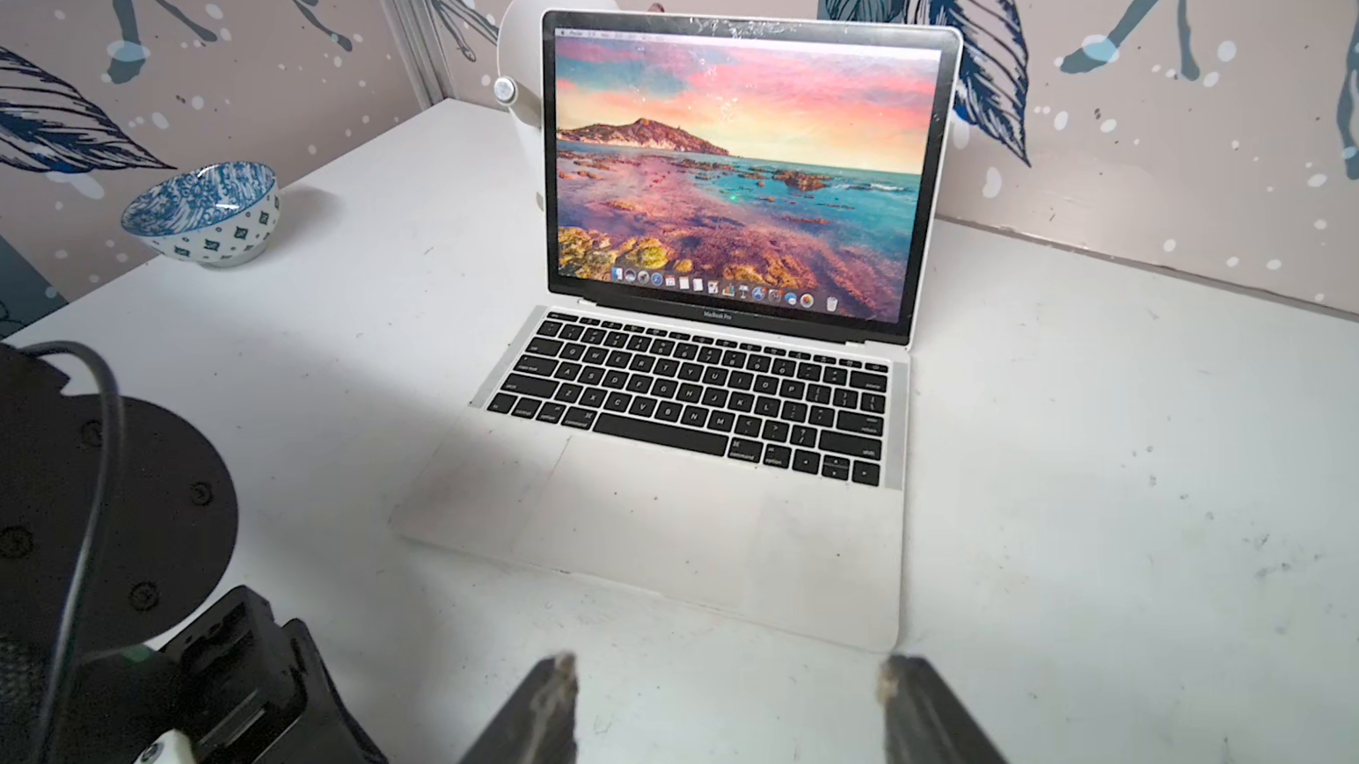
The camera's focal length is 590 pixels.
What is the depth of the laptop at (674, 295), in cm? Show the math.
True span ≈ 35.2 cm
Edge pixels: (644, 590), (704, 18)
Span in pixels = sqrt((704 - 644)^2 + (590 - 18)^2) = 575 px
Distance = focal length * true span / span in pixels = 590 * 35.2 / 575 = 36.1 cm
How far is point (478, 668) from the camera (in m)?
0.310
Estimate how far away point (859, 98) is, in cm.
40.0
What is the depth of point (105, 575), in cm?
13.1
